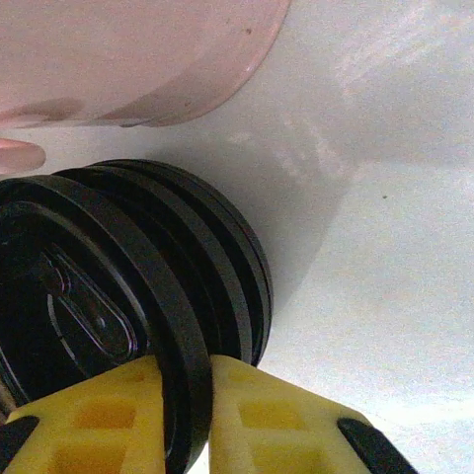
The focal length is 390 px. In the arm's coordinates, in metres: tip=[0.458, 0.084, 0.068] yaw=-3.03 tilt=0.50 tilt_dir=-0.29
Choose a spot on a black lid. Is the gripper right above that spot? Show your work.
Black lid: at (81, 297)
Spot straight below the gripper: (203, 356)
Gap right in the image ≈ -0.041 m
Gap up in the image ≈ 0.008 m
Image right, in the arm's axes = (cos(yaw), sin(yaw)) = (cos(-3.03), sin(-3.03)) = (-0.994, -0.111)
Image up, in the arm's axes = (-sin(yaw), cos(yaw)) = (0.111, -0.994)
Move = gap right × image right + gap up × image up = -0.041 × (-0.994, -0.111) + 0.008 × (0.111, -0.994) = (0.042, -0.003) m
New position = tip + move = (0.458, 0.084) + (0.042, -0.003) = (0.500, 0.081) m
Length of the move = √(0.042² + (-0.003)²) = 0.042 m
Lined up (within 0.02 m)? 0.042 ≥ 0.02, so no
